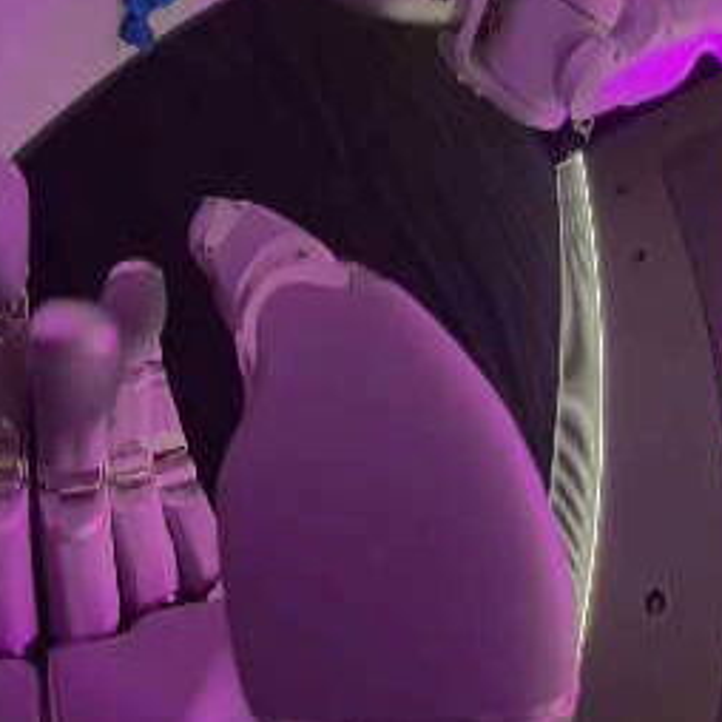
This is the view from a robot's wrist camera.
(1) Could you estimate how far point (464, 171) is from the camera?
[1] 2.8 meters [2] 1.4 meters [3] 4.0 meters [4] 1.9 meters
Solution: 2
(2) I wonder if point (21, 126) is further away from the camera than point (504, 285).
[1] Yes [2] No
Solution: 2
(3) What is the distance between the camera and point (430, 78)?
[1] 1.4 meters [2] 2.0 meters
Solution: 1
